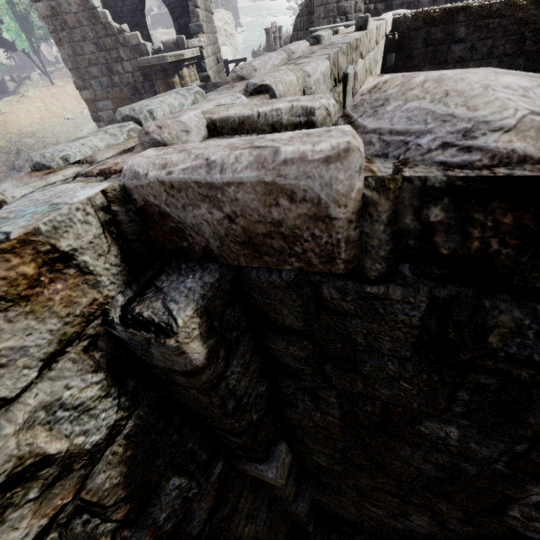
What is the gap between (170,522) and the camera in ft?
4.31

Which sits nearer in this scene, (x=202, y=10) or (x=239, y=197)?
(x=239, y=197)

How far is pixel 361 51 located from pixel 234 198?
16.8 ft

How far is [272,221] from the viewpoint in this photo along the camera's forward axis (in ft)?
2.43

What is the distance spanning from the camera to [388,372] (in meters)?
1.14

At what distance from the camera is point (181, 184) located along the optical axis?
768mm

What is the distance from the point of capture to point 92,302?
826mm

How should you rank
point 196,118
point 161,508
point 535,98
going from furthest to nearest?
point 161,508, point 196,118, point 535,98

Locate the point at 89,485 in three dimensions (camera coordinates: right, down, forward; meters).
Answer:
(-0.60, 0.71, 0.89)

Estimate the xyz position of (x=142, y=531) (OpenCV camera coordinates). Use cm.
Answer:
(-54, 111, 114)

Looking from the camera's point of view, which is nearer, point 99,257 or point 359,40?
point 99,257

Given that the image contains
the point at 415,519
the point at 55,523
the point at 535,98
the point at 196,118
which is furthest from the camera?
the point at 415,519

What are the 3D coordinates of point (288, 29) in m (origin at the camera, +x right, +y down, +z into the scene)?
(4.29, -54.45, 61.03)

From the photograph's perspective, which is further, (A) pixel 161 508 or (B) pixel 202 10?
(B) pixel 202 10

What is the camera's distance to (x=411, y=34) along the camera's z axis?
7.20 metres

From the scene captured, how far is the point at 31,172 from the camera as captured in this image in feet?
3.92

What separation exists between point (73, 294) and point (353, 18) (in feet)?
41.9

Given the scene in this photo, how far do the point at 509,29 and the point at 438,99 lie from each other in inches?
383

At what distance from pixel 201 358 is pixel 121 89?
51.3 ft

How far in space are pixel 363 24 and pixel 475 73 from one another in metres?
5.73

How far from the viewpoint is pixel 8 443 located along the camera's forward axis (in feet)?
2.21

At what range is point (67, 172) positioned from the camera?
1067mm

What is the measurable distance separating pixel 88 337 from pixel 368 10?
13516mm
